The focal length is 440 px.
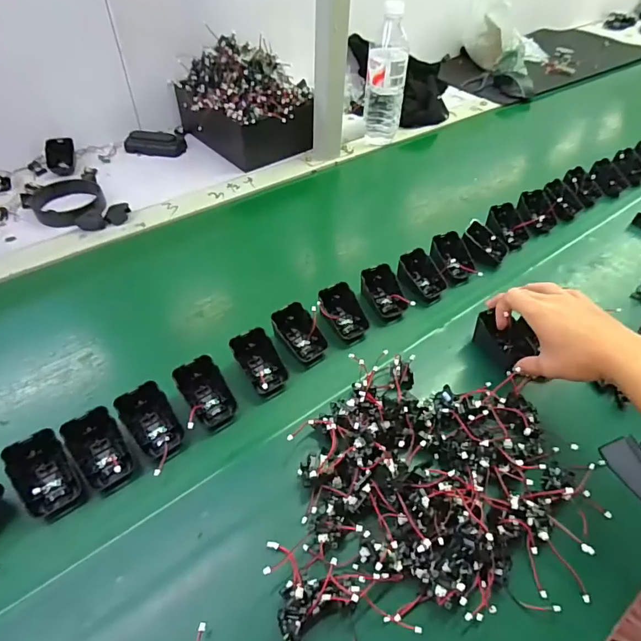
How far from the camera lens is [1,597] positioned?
1.180 ft

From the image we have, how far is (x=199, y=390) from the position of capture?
0.468 m

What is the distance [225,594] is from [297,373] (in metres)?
0.225

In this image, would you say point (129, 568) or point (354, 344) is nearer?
point (129, 568)

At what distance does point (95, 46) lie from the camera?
0.742 meters

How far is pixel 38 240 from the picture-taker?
0.666 m

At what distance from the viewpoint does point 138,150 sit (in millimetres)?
818

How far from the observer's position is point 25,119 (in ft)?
2.440

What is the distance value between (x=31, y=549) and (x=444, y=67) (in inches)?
54.31

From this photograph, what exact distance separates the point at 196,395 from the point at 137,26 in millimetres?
662

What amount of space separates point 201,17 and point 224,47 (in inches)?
3.54

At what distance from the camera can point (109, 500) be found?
16.09 inches

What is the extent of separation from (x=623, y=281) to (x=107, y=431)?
67.6 cm

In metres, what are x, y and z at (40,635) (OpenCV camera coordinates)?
(-0.211, 0.238, 0.337)

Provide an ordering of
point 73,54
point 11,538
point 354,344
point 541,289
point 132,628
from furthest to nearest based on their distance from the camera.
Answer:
1. point 73,54
2. point 354,344
3. point 541,289
4. point 11,538
5. point 132,628

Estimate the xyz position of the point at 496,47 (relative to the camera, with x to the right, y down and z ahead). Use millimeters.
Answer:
(453, -698, 1130)

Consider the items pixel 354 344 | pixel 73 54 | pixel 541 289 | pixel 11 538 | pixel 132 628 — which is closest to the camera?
pixel 132 628

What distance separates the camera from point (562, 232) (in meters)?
0.706

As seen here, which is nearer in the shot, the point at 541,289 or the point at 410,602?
the point at 410,602

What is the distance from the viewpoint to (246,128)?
730mm

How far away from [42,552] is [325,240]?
0.697 m

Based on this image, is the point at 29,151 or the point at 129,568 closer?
the point at 129,568

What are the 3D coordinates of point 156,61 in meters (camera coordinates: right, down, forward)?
(-0.292, -0.462, 0.802)
